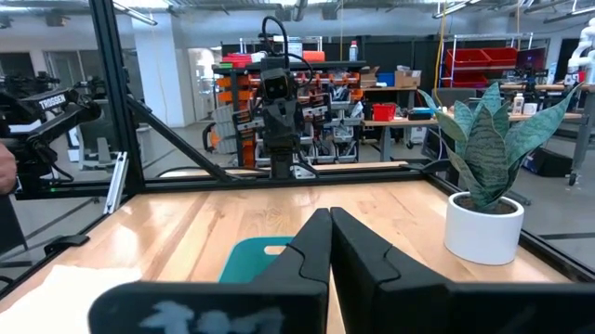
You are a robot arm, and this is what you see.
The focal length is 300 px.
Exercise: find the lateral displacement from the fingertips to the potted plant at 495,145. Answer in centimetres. Right: 22.5 cm
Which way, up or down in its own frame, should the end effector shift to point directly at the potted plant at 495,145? Down
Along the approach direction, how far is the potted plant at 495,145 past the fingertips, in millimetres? 252 mm
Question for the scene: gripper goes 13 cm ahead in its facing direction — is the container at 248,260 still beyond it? Yes
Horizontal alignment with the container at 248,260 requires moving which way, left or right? Left
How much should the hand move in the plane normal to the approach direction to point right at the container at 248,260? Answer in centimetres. Left: 7.5 cm, down: 18.7 cm
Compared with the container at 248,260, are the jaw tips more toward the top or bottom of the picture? Top
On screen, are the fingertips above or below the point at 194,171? Below
